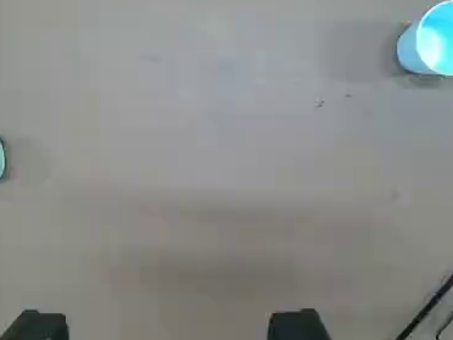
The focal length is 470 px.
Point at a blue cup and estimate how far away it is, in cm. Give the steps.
Location: (447, 44)
Edge pixels: (444, 1), (444, 74)
Apparent size = 74 - 1 = 73 px
Actual size ≈ 8.2 cm
Distance = focal length × actual size / apparent size = 470 × 8.2 / 73 = 52.8 cm
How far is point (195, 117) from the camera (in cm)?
58.3
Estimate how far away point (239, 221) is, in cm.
59.6
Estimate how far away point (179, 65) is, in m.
0.577
